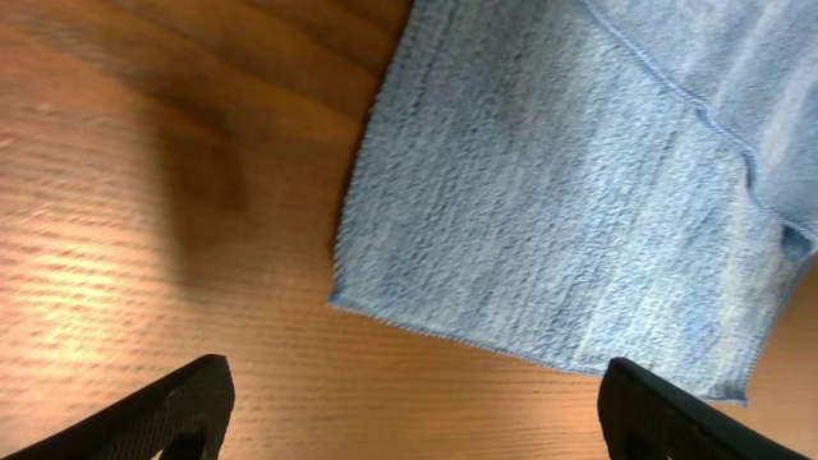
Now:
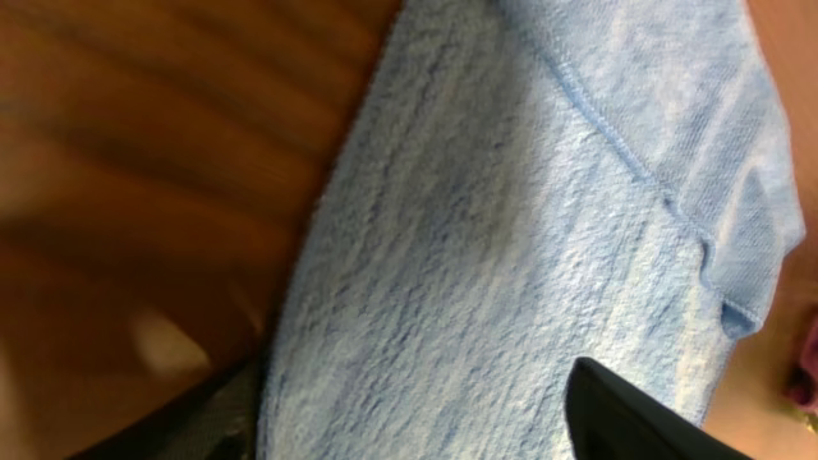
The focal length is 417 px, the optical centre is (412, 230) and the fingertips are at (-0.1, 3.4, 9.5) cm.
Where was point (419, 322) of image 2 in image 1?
[455, 196]
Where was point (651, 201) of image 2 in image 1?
[682, 112]
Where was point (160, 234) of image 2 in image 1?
[276, 115]
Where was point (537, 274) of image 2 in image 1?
[562, 171]
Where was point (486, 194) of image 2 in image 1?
[507, 97]
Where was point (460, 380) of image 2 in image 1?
[493, 253]
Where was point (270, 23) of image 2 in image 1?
out of view
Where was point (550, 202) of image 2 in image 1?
[572, 108]
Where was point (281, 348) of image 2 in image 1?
[352, 199]
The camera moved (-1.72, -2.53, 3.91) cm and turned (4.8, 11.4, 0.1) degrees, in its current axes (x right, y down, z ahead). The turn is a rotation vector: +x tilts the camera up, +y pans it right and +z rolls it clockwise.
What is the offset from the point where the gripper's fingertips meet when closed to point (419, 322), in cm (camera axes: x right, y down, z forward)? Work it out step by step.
Match in image 1: (455, 196)
Lens distortion: small
With the camera's turn undone = (455, 196) rotated by (-4.8, -11.4, -0.1) degrees = (372, 231)
Parallax in y = 231 - 322 = -91 px
Pixels from centre = 231 - 230 = 1 px
Depth = (focal length * move down - pixels from centre * move ahead) / parallax = (417 * (-2.53) - 1 * 3.91) / (-91) = (-1055.01 - 3.91) / (-91) = -1058.92 / (-91) = 11.6 cm
Right of the camera = (x - centre x) * depth / focal length = (419 - 412) * 11.6 / 417 = 0.2 cm
Down from the camera = (y - centre y) * depth / focal length = (322 - 230) * 11.6 / 417 = 2.6 cm
From the fingertips = (right, down, depth) - fingertips = (0.2, 2.6, 11.6) - (-0.1, 3.4, 9.5) = (0.3, -0.8, 2.1) cm
Between the fingers? no
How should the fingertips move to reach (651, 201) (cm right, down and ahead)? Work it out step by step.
Match in image 1: (682, 112)
Lens distortion: small
With the camera's turn undone = (682, 112) rotated by (-4.8, -11.4, -0.1) degrees = (573, 158)
Parallax in x = 573 - 651 = -78 px
Pixels from centre = 573 - 412 = 161 px
Depth = (focal length * move right - pixels from centre * move ahead) / parallax = (417 * (-1.72) - 161 * 3.91) / (-78) = (-717.24 - 629.51) / (-78) = -1346.75 / (-78) = 17.3 cm
Right of the camera = (x - centre x) * depth / focal length = (651 - 412) * 17.3 / 417 = 9.9 cm
Down from the camera = (y - centre y) * depth / focal length = (201 - 230) * 17.3 / 417 = -1.2 cm
From the fingertips = (right, down, depth) - fingertips = (9.9, -1.2, 17.3) - (-0.1, 3.4, 9.5) = (10.0, -4.6, 7.8) cm
Between the fingers? no
